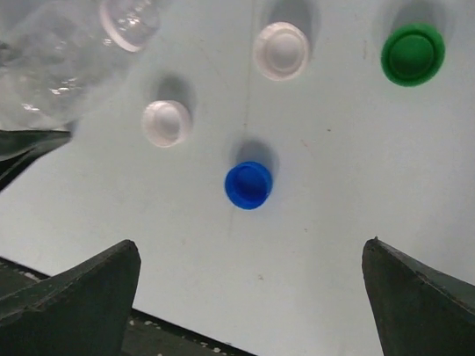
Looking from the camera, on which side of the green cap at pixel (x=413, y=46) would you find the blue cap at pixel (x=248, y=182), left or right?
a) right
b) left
b
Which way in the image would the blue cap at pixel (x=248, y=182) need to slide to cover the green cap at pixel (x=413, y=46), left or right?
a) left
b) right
b
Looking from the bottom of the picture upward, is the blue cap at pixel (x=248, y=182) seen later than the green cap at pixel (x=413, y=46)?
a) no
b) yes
a
